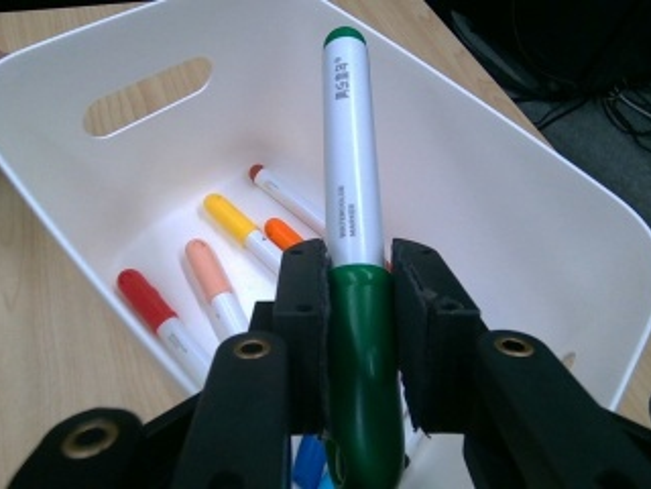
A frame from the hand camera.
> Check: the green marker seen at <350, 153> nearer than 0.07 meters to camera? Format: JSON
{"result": false}
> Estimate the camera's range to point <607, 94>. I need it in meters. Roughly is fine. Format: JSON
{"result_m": 1.68}
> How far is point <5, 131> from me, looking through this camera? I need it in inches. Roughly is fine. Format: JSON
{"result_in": 7}
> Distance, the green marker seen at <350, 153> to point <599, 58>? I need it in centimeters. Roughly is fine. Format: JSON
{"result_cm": 163}
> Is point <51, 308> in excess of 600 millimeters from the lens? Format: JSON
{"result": false}
